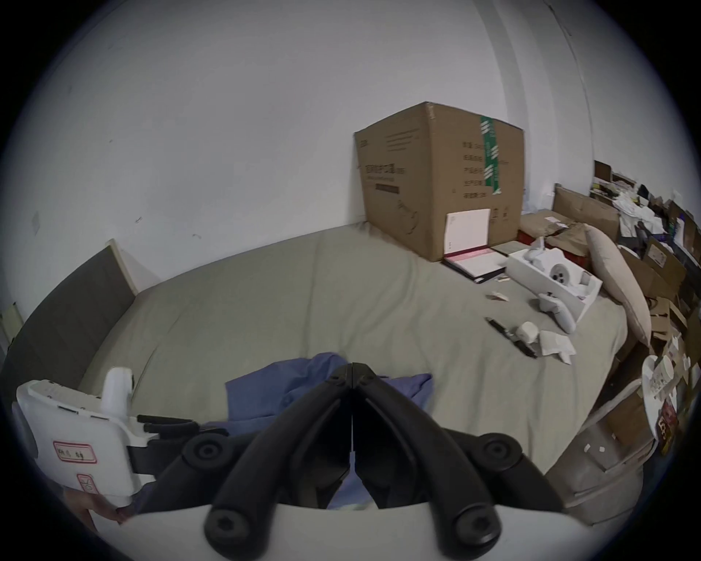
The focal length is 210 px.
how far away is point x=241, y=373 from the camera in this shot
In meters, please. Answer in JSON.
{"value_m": 0.348}
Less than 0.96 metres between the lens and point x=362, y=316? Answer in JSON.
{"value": true}
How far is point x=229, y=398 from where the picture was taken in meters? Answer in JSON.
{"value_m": 0.298}
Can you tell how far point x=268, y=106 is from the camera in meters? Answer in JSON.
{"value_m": 0.704}
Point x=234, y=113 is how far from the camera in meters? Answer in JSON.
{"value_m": 0.666}
